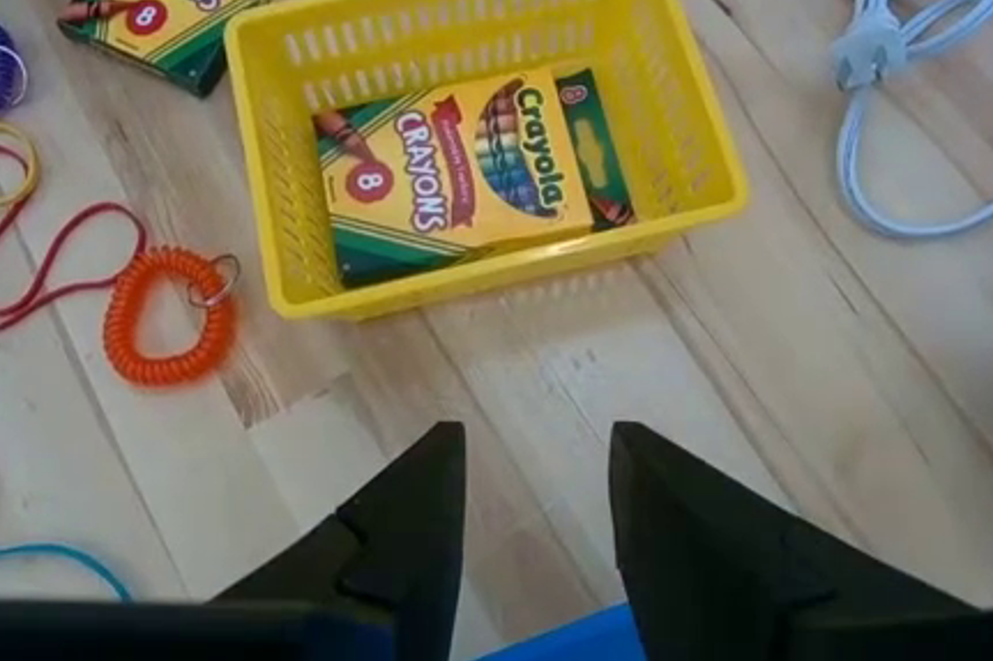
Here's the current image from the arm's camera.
1. How far are you from the yellow bin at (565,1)? Measure from the fingertips.
A. 8.7 in B. 5.4 in C. 3.4 in
A. 8.7 in
2. Which way should you move, and how far in each direction, so you point directly at the Crayola crayon box at (452,180)? (in inches)
left: 0.7 in, up: 0.3 in
3. How far does the hand need to go straight ahead to be even with the Crayola crayon box at (452,180)?
A. 7.5 in B. 4.5 in C. 2.7 in
A. 7.5 in
